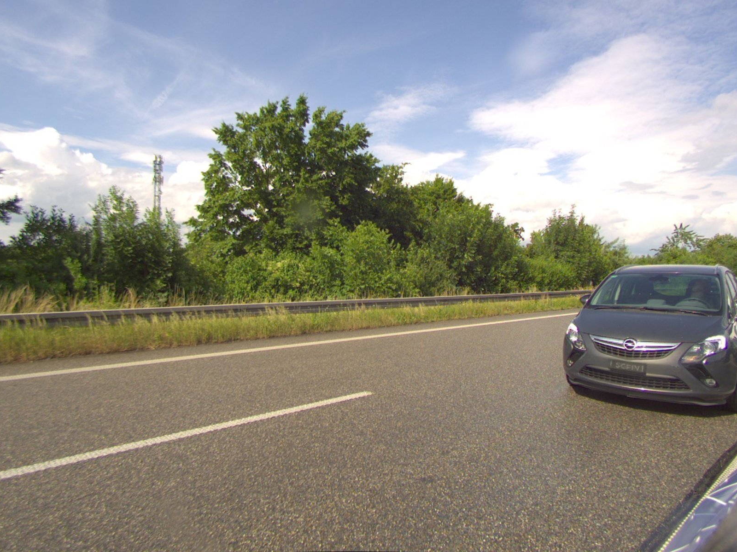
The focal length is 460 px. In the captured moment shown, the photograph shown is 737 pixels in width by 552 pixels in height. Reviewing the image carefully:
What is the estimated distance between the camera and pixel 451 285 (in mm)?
21320

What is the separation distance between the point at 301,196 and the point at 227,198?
373cm

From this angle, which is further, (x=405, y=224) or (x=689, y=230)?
(x=689, y=230)

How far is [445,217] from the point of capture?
1094 inches

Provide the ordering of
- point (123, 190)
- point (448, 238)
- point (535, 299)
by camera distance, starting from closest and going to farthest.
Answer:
point (123, 190) < point (535, 299) < point (448, 238)

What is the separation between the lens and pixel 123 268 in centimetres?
1188

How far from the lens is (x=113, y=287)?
11.6m

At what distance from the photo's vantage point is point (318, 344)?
30.9 feet

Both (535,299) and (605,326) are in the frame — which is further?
(535,299)

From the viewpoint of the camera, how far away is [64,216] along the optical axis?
14.0 m

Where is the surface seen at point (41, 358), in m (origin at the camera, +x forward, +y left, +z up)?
(7.65, 5.59, -1.35)

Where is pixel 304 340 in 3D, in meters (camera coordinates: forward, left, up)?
(10.10, 1.42, -1.37)

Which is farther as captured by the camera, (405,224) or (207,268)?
(405,224)

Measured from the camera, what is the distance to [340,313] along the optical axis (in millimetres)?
12799

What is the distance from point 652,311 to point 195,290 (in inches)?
448

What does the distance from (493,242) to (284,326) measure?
1752 centimetres

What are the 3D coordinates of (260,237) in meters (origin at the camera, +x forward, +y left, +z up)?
(23.78, 5.69, 1.94)

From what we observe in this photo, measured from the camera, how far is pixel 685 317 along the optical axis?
5.28 m

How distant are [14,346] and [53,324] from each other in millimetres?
820

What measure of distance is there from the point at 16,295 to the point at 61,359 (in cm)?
351

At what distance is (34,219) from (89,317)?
24.9 feet

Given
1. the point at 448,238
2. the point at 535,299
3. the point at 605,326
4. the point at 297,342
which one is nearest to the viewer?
the point at 605,326

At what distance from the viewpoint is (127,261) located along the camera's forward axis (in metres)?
11.8
